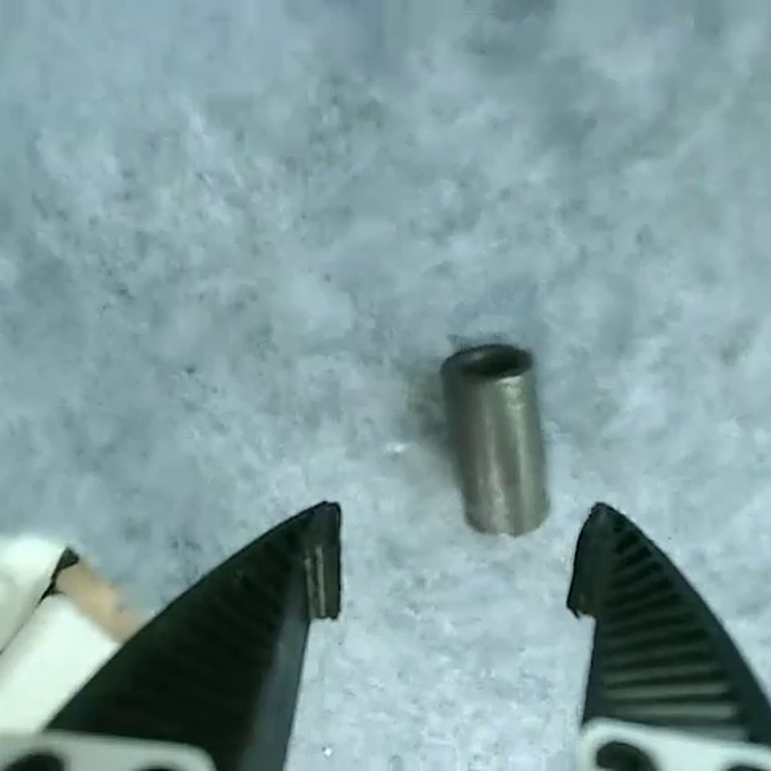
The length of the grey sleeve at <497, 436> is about 37mm.
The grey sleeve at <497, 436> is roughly 18mm across.
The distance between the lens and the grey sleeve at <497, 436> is 135mm.
